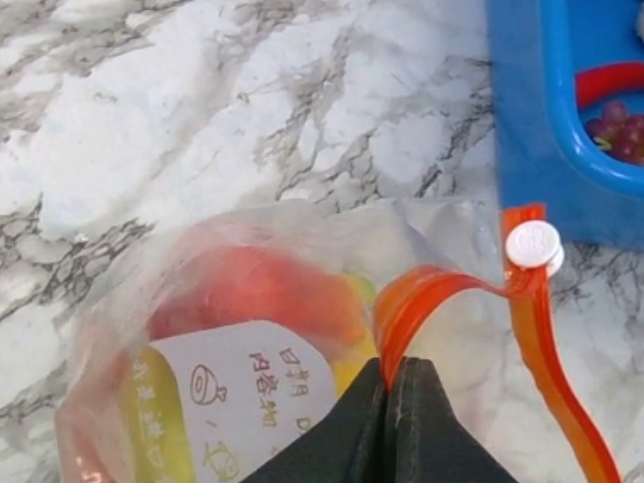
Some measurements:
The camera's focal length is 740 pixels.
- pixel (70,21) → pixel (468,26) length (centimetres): 26.8
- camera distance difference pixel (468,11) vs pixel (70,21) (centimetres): 8.8
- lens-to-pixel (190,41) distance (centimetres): 47.6
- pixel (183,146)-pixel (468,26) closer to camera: pixel (183,146)
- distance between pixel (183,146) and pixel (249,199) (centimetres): 4.8
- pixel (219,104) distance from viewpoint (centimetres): 46.3
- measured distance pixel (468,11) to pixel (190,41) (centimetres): 20.9
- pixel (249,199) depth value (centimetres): 44.2
